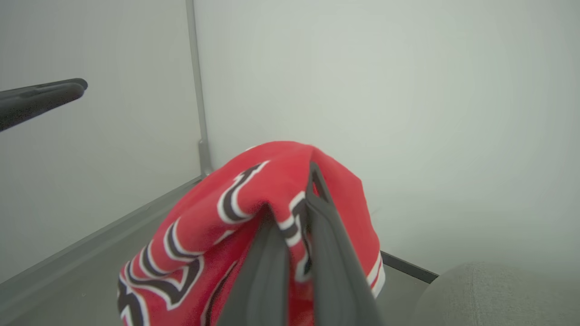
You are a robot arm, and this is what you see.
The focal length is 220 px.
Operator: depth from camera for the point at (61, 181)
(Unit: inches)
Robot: 21.2 in.
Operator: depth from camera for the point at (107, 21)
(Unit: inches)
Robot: 21.9 in.
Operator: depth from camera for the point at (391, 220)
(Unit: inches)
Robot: 24.5 in.
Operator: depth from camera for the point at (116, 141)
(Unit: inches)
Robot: 25.8 in.
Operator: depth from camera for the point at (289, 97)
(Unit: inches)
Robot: 26.8 in.
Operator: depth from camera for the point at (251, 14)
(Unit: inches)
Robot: 26.0 in.
